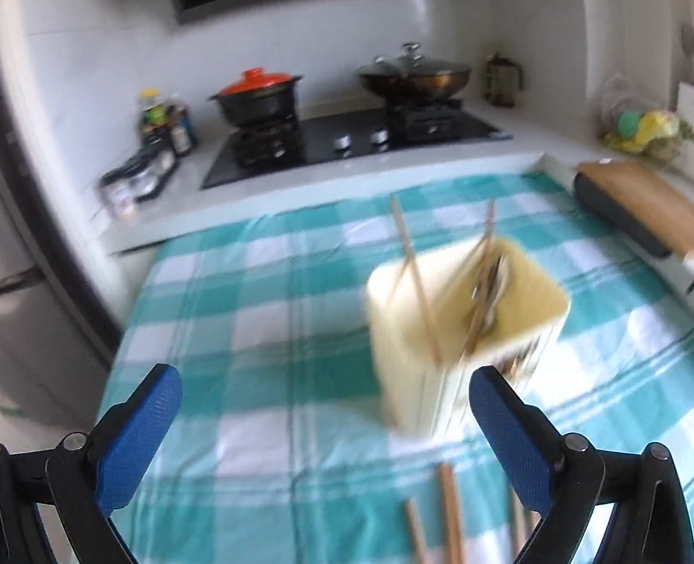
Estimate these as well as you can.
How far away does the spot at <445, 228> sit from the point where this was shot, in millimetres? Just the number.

566

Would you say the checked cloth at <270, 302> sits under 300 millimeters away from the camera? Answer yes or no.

no

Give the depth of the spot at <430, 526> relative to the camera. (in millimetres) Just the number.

239

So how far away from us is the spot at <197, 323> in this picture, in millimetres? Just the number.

464

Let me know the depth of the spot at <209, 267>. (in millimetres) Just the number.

564

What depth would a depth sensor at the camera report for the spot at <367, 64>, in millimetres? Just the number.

984

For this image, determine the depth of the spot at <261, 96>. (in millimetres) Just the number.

713

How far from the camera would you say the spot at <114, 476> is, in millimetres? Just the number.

59

